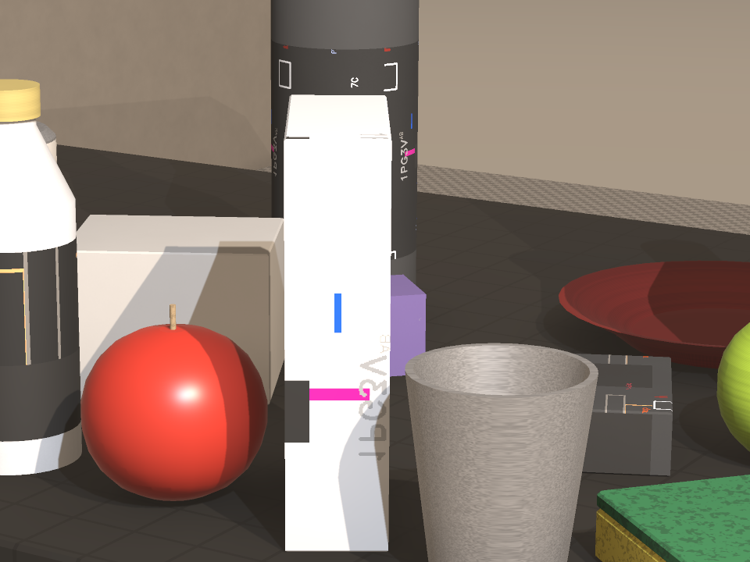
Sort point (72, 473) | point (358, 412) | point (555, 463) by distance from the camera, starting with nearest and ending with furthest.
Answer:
point (555, 463), point (358, 412), point (72, 473)

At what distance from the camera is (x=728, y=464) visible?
3.237 ft

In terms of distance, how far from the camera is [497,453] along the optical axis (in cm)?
80.6

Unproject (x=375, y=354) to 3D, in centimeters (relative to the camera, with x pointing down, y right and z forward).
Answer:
(2.8, 0.0, 86.1)

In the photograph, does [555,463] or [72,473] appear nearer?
[555,463]

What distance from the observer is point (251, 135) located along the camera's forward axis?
241.03 inches

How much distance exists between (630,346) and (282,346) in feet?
0.594

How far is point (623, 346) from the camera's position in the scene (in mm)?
1165

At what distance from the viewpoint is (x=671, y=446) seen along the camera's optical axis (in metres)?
1.010

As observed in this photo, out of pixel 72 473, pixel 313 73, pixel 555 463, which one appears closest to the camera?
pixel 555 463

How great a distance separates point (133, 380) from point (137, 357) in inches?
0.44

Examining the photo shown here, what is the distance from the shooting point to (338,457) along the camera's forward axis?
871mm

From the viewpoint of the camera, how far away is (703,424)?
3.415 ft

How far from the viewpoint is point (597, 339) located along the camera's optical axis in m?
1.178

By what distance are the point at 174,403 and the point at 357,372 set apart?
0.270 ft

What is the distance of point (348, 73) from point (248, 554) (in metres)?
0.339

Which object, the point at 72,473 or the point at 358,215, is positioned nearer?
the point at 358,215

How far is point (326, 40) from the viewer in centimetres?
113.9

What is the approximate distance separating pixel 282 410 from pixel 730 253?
40.9 centimetres

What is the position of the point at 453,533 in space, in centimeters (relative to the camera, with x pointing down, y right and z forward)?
(9.1, 2.8, 82.4)

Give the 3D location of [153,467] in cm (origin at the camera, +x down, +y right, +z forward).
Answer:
(7.4, -8.8, 90.6)

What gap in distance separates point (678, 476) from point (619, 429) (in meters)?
0.033

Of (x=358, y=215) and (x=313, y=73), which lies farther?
(x=313, y=73)
